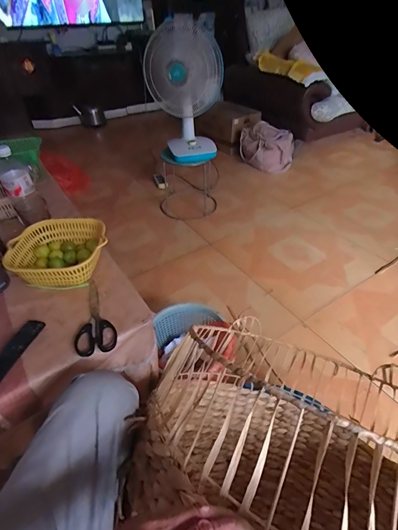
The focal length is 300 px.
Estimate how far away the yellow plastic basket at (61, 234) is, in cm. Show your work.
Endpoints: (7, 244), (106, 244)
Actual size: about 23.4 cm
Apparent size = 106 - 7 = 99 px
Depth = focal length * actual size / apparent size = 300 * 23.4 / 99 = 70.9 cm
